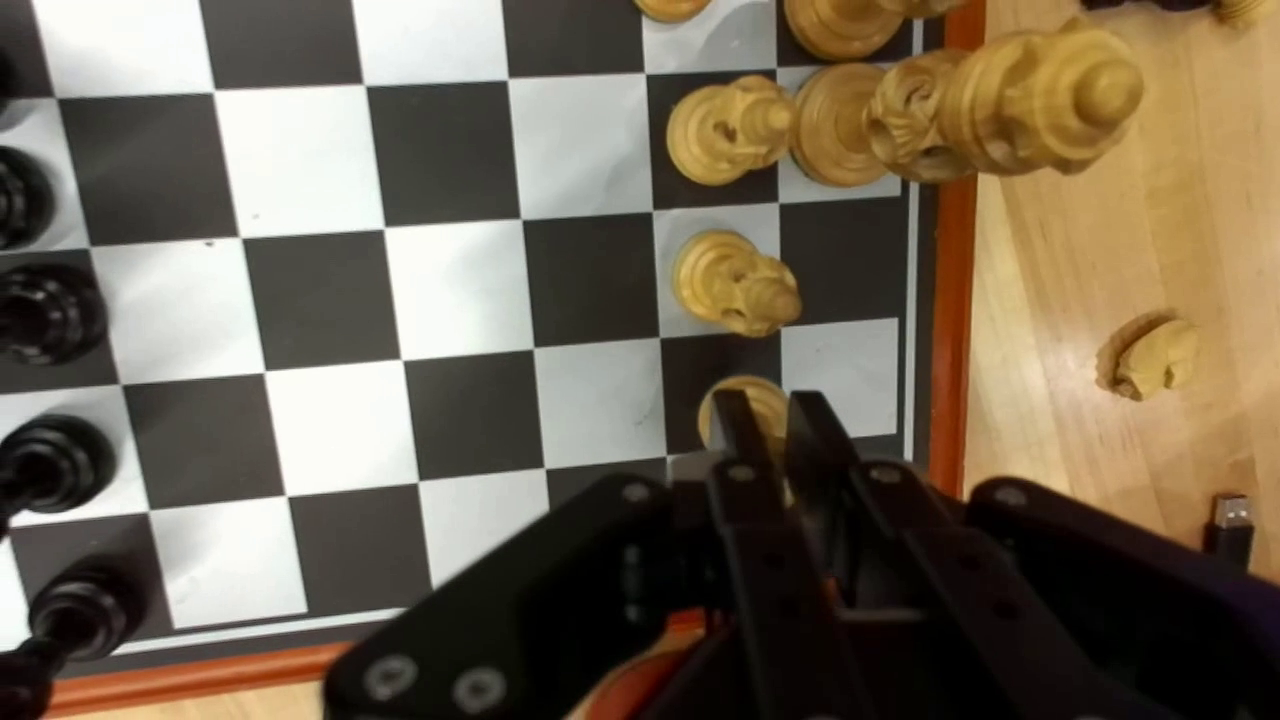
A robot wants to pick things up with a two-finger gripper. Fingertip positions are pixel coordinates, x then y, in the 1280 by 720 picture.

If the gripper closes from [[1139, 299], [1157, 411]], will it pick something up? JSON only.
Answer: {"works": true}

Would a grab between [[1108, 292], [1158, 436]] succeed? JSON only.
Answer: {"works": true}

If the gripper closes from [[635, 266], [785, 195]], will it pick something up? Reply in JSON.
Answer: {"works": false, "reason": "slips"}

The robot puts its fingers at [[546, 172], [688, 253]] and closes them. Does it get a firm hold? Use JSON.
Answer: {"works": false, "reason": "misses"}

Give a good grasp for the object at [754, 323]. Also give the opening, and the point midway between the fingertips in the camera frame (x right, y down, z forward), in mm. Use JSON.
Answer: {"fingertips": [[706, 362], [775, 212]], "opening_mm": 43, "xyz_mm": [27, -19, 196]}

